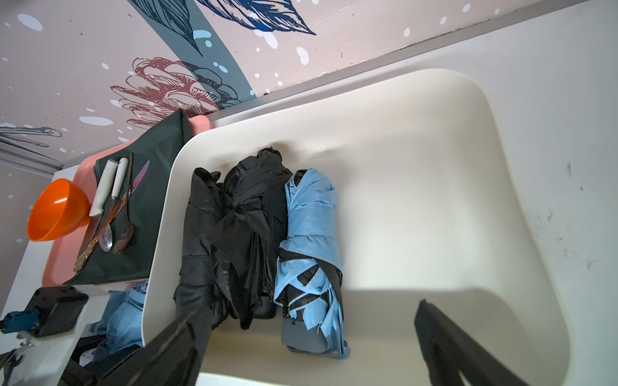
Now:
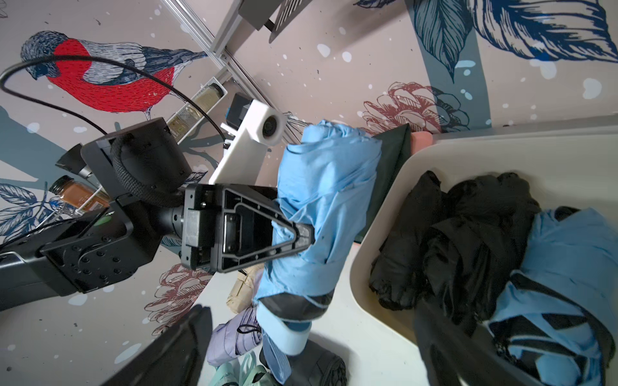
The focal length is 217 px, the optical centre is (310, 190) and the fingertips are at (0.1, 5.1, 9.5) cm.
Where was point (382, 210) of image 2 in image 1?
[164, 232]
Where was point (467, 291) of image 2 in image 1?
[248, 287]
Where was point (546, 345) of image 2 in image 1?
[305, 299]
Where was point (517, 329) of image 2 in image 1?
[289, 295]
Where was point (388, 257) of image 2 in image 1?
[184, 284]
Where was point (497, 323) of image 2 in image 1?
[279, 297]
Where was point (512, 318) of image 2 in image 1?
[285, 288]
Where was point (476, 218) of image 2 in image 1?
[245, 207]
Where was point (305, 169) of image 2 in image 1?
out of view
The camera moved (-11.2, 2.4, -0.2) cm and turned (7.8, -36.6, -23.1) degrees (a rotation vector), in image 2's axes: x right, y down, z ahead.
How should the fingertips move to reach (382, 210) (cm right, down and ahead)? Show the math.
Same point in image 1: (164, 232)
Lens distortion: small
With the camera's turn undone = (164, 232) rotated by (-7.8, 36.6, 23.1) degrees = (307, 227)
Parallax in x = 307 - 382 = -75 px
Pixels from centre = 307 - 310 = -3 px
Depth = (focal length * move right - pixels from centre * move ahead) / parallax = (217 * (-11.2) - (-3) * (-0.2)) / (-75) = (-2430.4 - 0.6) / (-75) = -2431 / (-75) = 32.4 cm
Right of the camera ≈ 10.8 cm
Down from the camera ≈ 2.7 cm
From the fingertips = (right, down, depth) - fingertips = (10.8, 2.7, 32.4) - (0.1, 5.1, 9.5) = (10.7, -2.4, 22.9) cm
If I closed now, would that point be between the fingertips? no
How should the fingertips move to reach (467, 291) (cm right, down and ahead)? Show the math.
Same point in image 1: (248, 287)
Lens distortion: small
With the camera's turn undone = (248, 287) rotated by (-7.8, 36.6, 23.1) degrees = (346, 316)
Parallax in x = 346 - 467 = -121 px
Pixels from centre = 346 - 310 = 36 px
Depth = (focal length * move right - pixels from centre * move ahead) / parallax = (217 * (-11.2) - 36 * (-0.2)) / (-121) = (-2430.4 - (-7.2)) / (-121) = -2423.2 / (-121) = 20.0 cm
Right of the camera ≈ 14.5 cm
Down from the camera ≈ 8.7 cm
From the fingertips = (right, down, depth) - fingertips = (14.5, 8.7, 20.0) - (0.1, 5.1, 9.5) = (14.4, 3.6, 10.5) cm
If I closed now, would that point be between the fingertips? no
